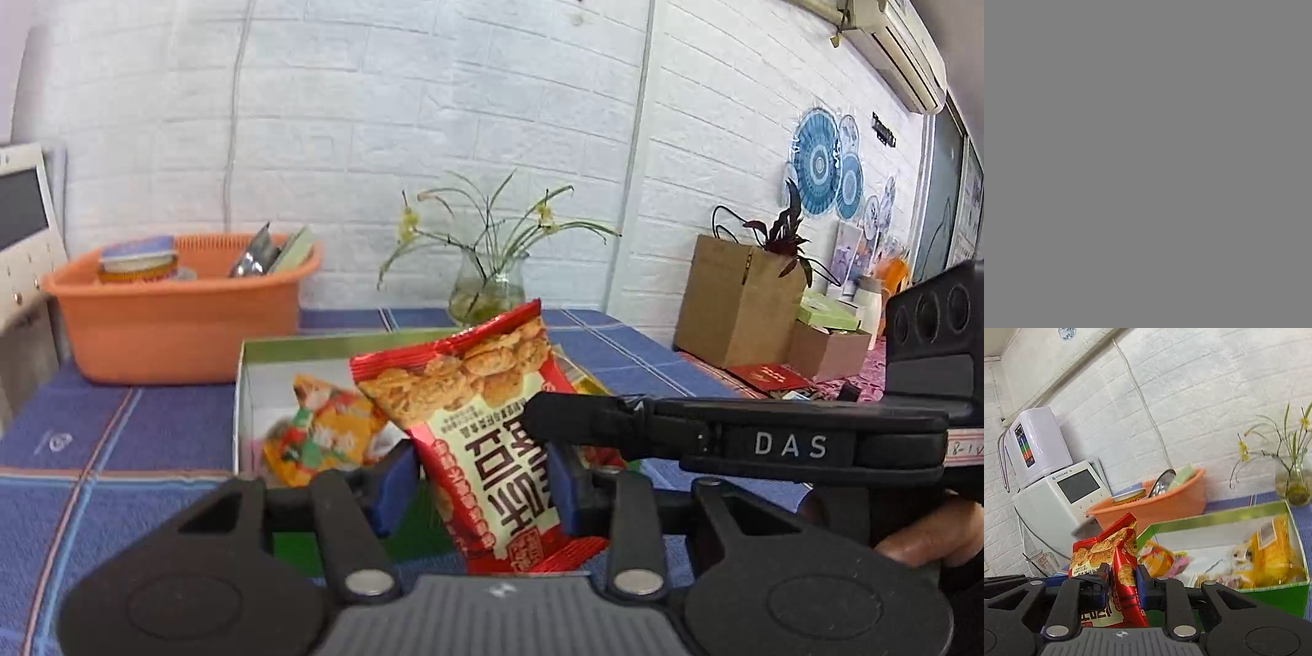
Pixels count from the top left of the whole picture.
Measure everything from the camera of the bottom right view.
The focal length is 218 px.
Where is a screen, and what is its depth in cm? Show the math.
Location: (1069, 495)
Opposite edges: (1072, 474), (1085, 496)
Size in the image = √((1085 − 1072)² + (496 − 474)²) = 26 px
True size ≈ 9.6 cm
Distance = focal length × true size / size in the image = 218 × 9.6 / 26 = 80.5 cm
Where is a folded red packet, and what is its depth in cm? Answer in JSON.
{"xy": [1125, 567], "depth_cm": 13.7}
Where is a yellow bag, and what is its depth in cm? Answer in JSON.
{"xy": [1273, 556], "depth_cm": 17.5}
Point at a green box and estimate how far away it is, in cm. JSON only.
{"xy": [1296, 588], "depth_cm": 13.5}
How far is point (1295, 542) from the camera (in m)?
0.207
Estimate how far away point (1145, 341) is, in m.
0.526
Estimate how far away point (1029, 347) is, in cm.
80.4
